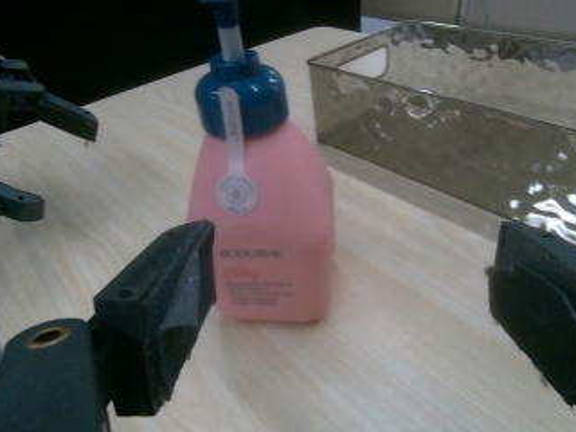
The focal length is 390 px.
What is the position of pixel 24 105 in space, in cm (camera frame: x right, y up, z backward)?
(-18.6, 7.9, -28.9)

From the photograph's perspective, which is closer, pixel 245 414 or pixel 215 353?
pixel 245 414

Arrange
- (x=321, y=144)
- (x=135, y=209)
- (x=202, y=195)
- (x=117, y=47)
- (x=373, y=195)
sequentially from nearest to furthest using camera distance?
(x=202, y=195) < (x=373, y=195) < (x=135, y=209) < (x=321, y=144) < (x=117, y=47)

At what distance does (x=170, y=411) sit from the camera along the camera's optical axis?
194 mm

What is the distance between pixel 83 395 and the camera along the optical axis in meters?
0.051

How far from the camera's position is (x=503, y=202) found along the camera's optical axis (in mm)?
256

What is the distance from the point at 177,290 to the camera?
0.076m

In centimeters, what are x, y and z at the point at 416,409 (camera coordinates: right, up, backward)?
(6.0, -9.0, -17.7)

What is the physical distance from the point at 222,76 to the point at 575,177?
7.86 inches

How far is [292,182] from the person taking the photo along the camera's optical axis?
0.170 m

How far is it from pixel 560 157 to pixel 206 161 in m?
0.194

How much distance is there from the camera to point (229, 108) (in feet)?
0.505

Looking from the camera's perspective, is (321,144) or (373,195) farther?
(321,144)

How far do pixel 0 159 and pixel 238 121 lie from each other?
1.275 ft

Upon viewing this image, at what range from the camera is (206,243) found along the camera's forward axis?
0.091 m

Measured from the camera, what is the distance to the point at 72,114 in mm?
300

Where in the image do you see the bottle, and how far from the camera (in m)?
(269, 234), 0.176 m

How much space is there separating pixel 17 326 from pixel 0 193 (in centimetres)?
8.1
